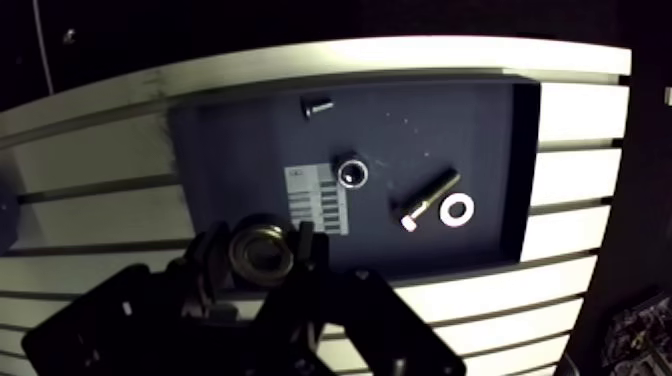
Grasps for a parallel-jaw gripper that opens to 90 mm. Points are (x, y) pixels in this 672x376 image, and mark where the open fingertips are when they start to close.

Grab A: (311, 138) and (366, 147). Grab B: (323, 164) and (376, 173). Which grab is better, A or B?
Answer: B

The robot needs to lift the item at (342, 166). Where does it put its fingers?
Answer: [[319, 175], [383, 160]]

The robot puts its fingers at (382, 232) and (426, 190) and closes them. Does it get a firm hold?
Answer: No

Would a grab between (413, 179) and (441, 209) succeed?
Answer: Yes

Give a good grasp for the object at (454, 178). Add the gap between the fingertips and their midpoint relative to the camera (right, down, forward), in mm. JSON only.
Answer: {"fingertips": [[414, 177], [441, 210]], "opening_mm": 31, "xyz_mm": [60, -3, 236]}

